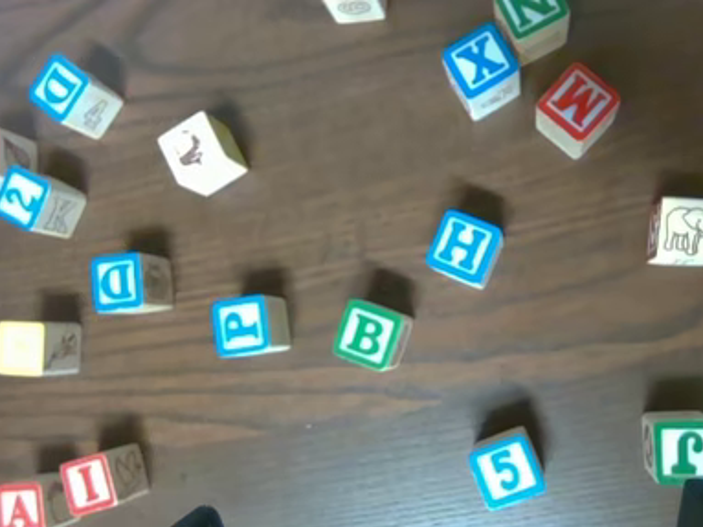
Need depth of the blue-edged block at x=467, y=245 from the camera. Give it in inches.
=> 11.7
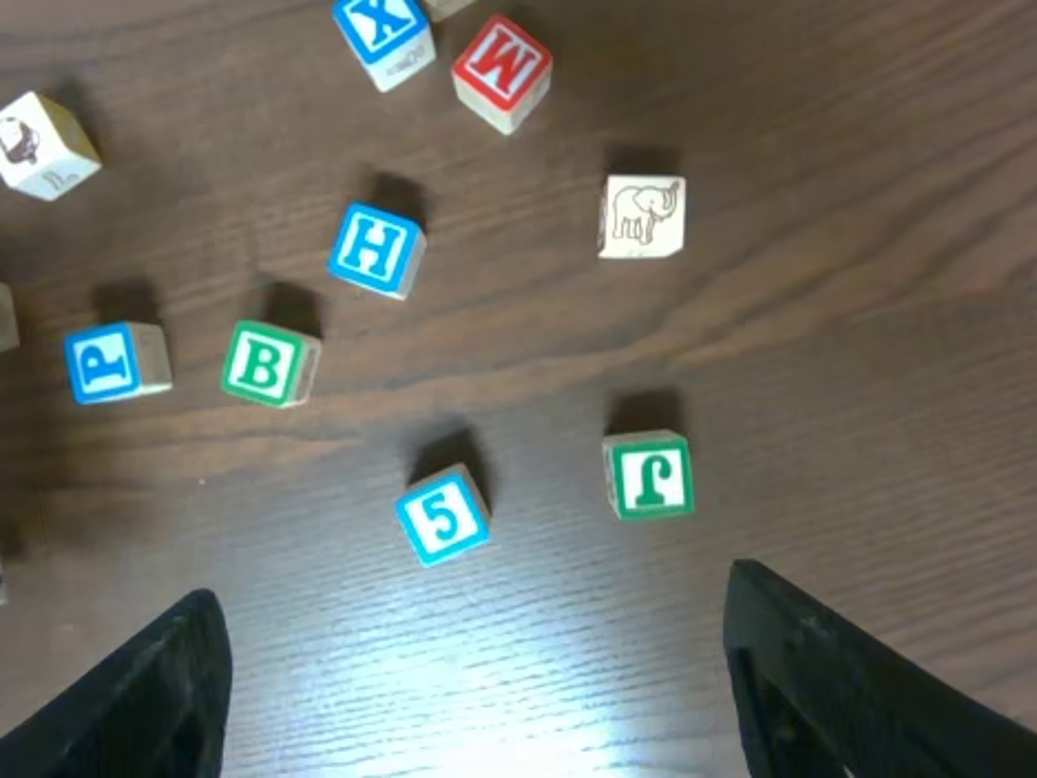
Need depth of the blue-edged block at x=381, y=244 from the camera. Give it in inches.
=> 11.5
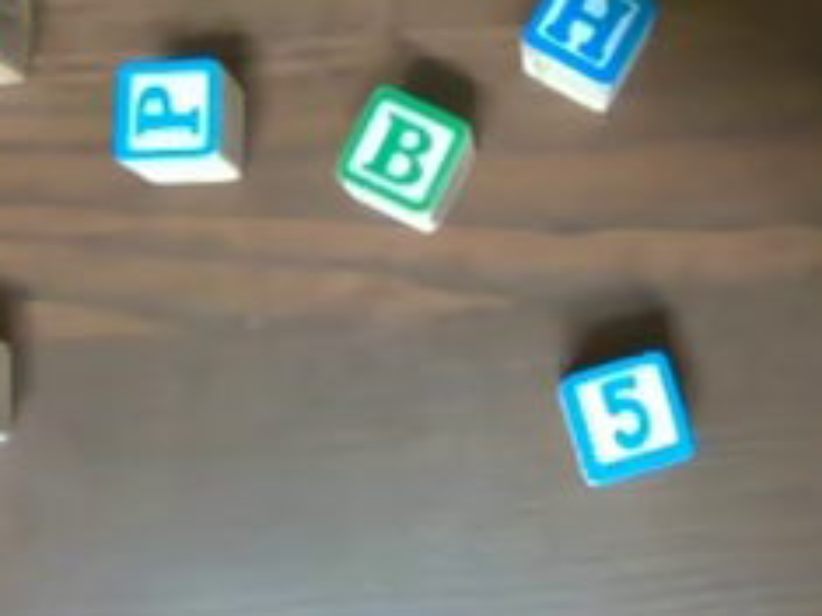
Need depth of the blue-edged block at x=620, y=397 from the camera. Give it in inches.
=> 12.2
